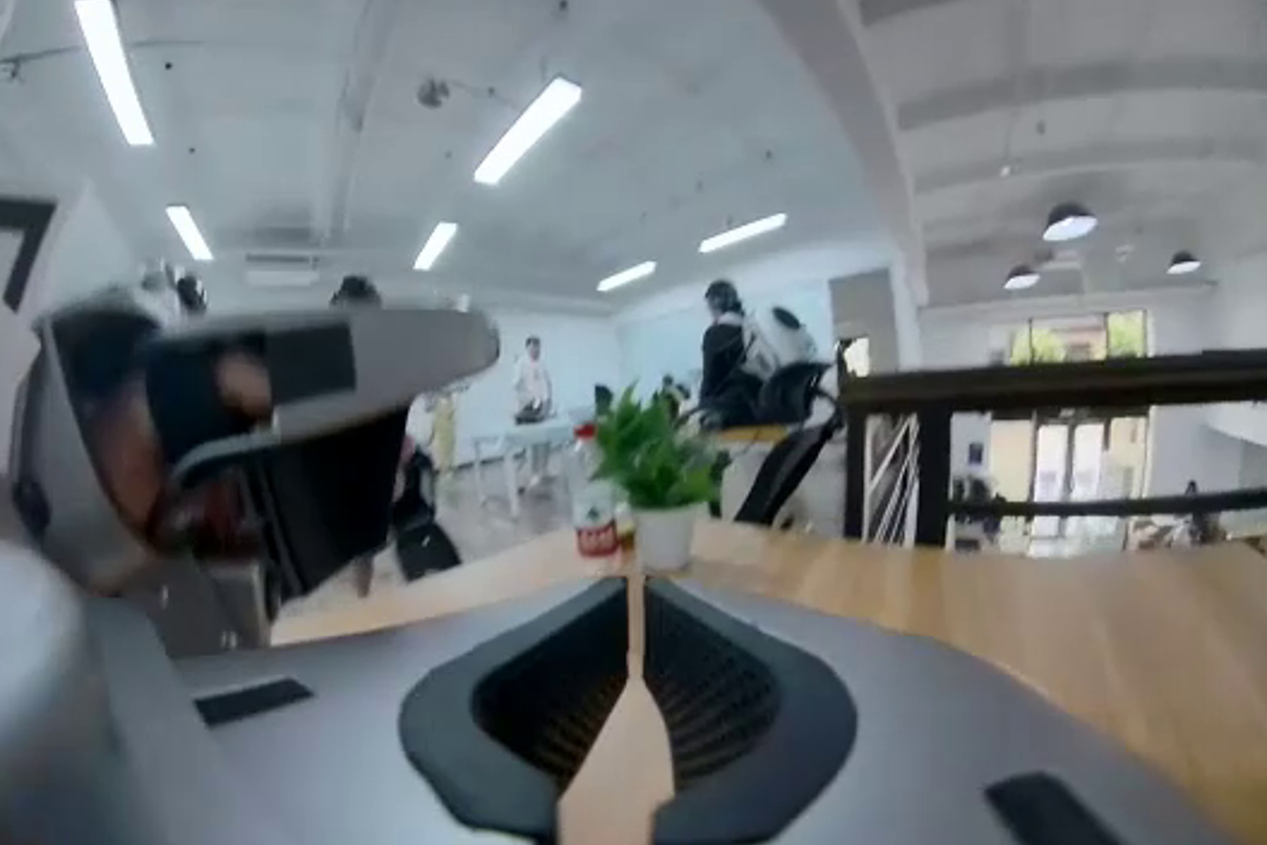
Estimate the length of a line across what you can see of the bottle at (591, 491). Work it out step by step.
True span ≈ 19.3 cm
Edge pixels: (585, 426), (598, 555)
Span in the image = √((598 − 585)² + (555 − 426)²) = 130 px
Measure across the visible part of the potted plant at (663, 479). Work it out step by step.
True span ≈ 23.7 cm
Edge pixels: (624, 395), (691, 536)
Span in the image = √((691 − 624)² + (536 − 395)²) = 156 px
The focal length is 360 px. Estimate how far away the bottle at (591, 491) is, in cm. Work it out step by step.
Depth = focal length × true span ÷ span in the image = 360 × 19.3 ÷ 130 = 53.4 cm
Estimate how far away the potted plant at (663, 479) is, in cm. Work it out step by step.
Depth = focal length × true span ÷ span in the image = 360 × 23.7 ÷ 156 = 54.7 cm
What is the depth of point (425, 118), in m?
2.564
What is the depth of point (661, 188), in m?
4.469
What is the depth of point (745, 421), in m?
1.892
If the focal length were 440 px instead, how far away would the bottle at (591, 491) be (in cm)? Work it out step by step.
Depth = focal length × true span ÷ span in the image = 440 × 19.3 ÷ 130 = 65.3 cm
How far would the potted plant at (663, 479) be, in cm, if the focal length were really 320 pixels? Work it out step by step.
Depth = focal length × true span ÷ span in the image = 320 × 23.7 ÷ 156 = 48.6 cm
